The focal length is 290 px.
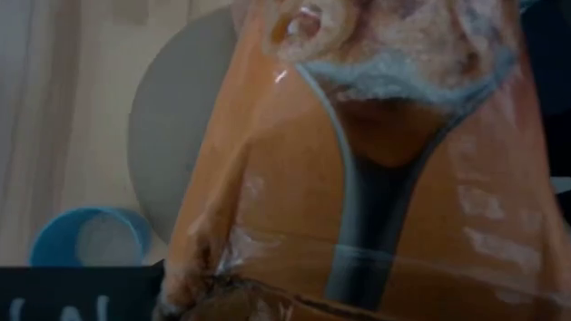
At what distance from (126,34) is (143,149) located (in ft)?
0.452

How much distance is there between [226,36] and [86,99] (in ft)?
0.588

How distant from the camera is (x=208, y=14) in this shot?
37.4 centimetres

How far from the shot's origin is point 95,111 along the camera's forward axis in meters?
0.332

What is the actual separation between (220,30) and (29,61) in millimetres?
211

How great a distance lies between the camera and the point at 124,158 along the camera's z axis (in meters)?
0.334

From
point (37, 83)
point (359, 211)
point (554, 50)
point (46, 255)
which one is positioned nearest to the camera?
point (359, 211)

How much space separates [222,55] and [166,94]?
86 millimetres

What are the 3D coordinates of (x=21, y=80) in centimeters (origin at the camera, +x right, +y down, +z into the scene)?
(-28.4, -8.6, 31.7)

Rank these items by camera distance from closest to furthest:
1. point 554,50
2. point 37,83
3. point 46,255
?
point 46,255 → point 37,83 → point 554,50

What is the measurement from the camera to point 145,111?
345mm

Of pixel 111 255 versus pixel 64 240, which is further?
pixel 111 255

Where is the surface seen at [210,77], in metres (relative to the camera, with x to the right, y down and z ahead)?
(-0.094, -0.103, 0.367)

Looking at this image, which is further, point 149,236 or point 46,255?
point 149,236

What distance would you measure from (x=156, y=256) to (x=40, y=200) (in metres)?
0.133

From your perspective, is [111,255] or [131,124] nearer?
[111,255]

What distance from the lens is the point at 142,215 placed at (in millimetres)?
332

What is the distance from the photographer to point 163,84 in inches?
13.89

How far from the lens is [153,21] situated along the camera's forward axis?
1.173 ft

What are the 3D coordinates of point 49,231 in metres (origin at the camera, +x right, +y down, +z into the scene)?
(-0.184, 0.056, 0.228)

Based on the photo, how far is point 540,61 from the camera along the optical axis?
1049mm

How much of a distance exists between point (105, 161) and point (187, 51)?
0.162m

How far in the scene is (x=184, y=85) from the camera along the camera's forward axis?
0.359 metres
